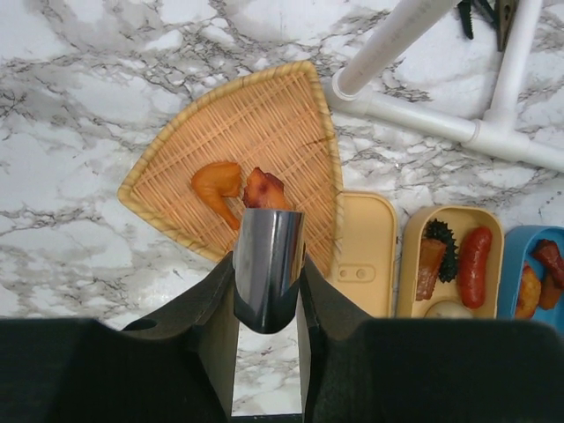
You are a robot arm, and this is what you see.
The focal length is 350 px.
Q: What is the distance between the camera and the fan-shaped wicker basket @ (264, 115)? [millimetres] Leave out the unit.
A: 367
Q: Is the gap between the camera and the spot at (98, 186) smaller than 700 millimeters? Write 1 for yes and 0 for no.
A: 1
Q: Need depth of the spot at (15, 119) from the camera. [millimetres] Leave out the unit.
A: 349
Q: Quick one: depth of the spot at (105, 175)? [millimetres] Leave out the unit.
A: 363
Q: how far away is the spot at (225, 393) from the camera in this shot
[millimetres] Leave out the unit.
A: 99
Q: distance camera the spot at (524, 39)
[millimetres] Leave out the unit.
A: 389
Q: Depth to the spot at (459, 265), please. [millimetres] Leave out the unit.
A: 403
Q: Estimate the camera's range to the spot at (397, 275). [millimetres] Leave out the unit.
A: 408
